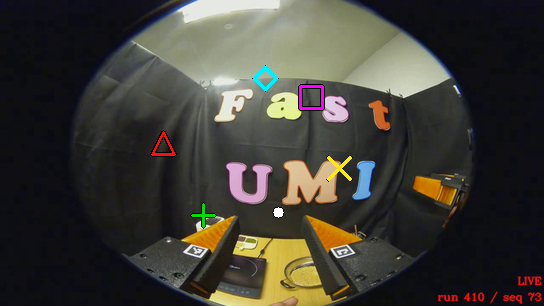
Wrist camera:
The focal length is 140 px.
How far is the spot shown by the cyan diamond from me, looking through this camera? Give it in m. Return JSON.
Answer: {"value_m": 0.930}
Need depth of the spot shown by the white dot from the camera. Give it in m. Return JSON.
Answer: {"value_m": 0.780}
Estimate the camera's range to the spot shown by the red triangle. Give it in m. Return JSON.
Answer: {"value_m": 0.628}
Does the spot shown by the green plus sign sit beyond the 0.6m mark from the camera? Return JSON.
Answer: {"value": true}
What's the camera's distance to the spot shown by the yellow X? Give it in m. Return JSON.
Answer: {"value_m": 0.733}
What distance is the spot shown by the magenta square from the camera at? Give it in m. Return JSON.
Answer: {"value_m": 0.825}
